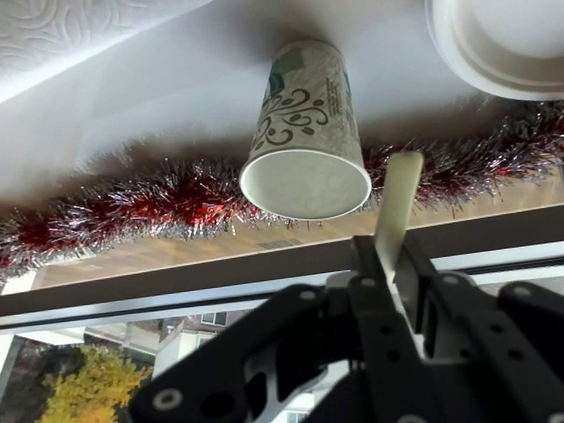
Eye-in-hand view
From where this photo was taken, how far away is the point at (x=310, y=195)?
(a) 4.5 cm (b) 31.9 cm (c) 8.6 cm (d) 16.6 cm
b

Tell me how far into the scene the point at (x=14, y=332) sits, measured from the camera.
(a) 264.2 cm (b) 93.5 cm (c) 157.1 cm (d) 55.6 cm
b

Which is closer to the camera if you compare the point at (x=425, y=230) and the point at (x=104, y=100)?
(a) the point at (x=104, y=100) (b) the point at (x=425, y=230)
a

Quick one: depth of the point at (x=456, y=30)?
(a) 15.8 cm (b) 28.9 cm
b

